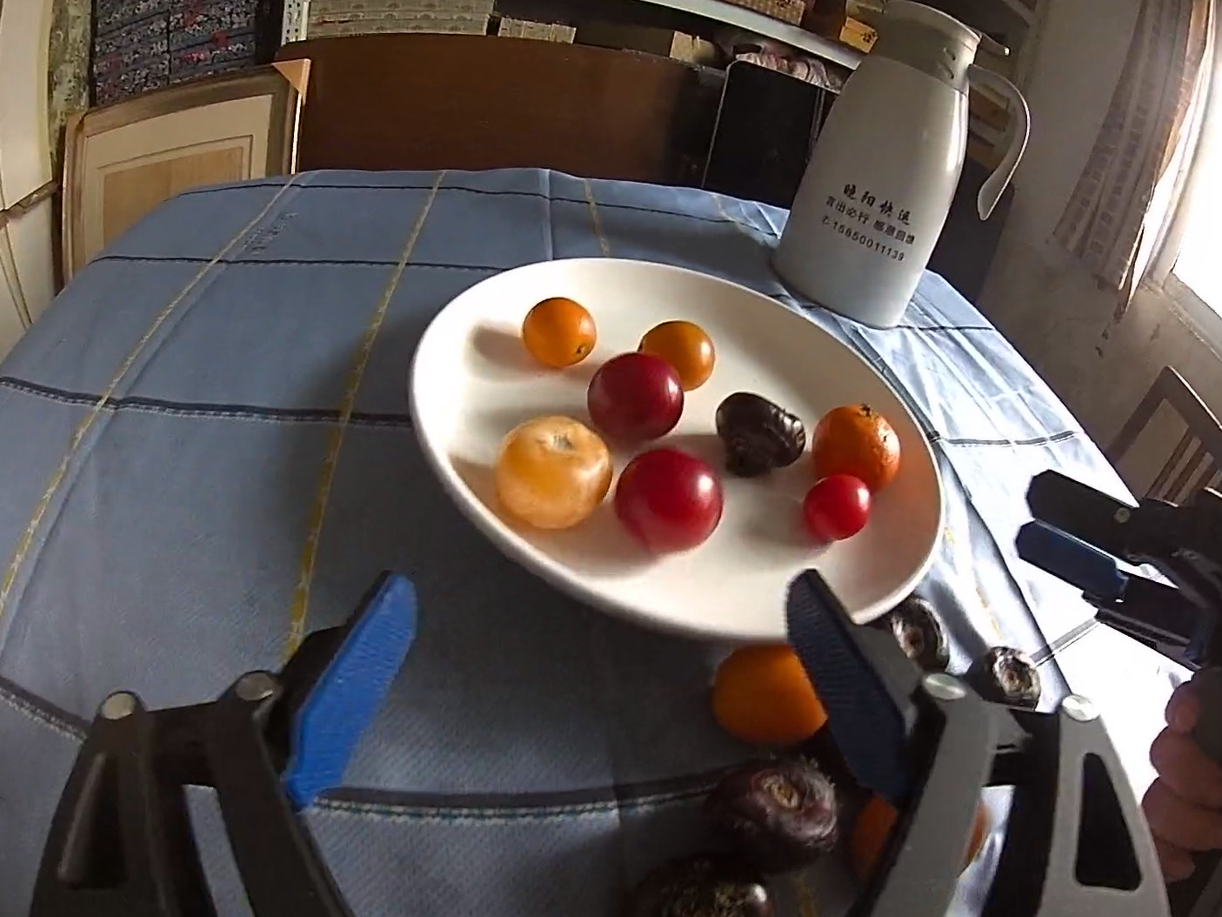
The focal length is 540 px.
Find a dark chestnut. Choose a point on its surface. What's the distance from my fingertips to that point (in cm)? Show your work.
Where the fingertips would meet: at (597, 576), depth ≈ 13.1 cm
Dark chestnut: at (757, 431), depth ≈ 22.0 cm
Forward = object depth − fingertip depth = 22.0 − 13.1 = 8.9 cm
Right of the fingertips ≈ 6.8 cm
Down from the fingertips ≈ -3.7 cm
Straight-line distance = √(forward² + right² + down²) = √(8.9² + 6.8² + (-3.7)²) = 11.8 cm
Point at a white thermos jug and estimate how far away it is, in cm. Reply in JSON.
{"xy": [884, 186], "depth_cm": 35.4}
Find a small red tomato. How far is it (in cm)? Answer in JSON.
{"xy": [836, 506], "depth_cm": 20.9}
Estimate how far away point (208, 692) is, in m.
0.129
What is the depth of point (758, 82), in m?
0.916
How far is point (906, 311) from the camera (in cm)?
48.4
